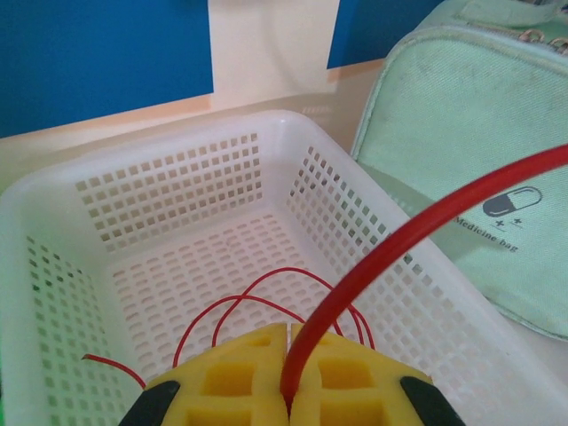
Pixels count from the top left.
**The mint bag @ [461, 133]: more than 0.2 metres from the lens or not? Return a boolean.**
True

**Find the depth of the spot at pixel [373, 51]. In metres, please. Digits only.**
0.376

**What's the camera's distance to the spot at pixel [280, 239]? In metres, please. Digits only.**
0.364

